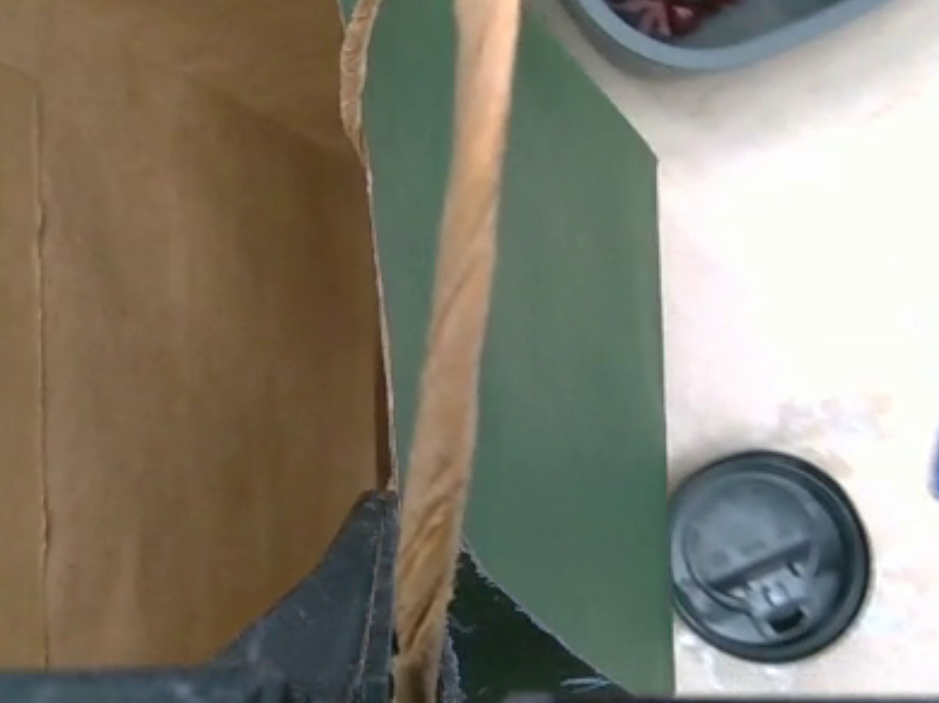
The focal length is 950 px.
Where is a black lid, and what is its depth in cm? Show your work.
Location: (768, 542)
Opposite edges: (771, 452), (771, 660)
Apparent size = 660 - 452 = 208 px
True size: about 9.2 cm
Depth = focal length * true size / apparent size = 950 * 9.2 / 208 = 42.0 cm
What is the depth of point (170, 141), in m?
0.28
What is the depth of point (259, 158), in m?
0.32
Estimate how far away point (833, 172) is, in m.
0.46
